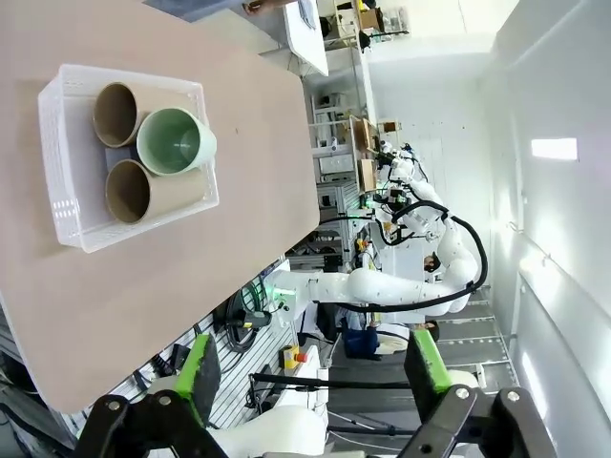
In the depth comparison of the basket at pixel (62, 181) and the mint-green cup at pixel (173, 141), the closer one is the basket.
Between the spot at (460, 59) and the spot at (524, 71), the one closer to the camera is the spot at (524, 71).
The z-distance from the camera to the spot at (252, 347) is 108.0 centimetres.
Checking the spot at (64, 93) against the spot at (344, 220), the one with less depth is the spot at (64, 93).
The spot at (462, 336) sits 414.0 centimetres from the camera.
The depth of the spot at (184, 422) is 8.8 centimetres.
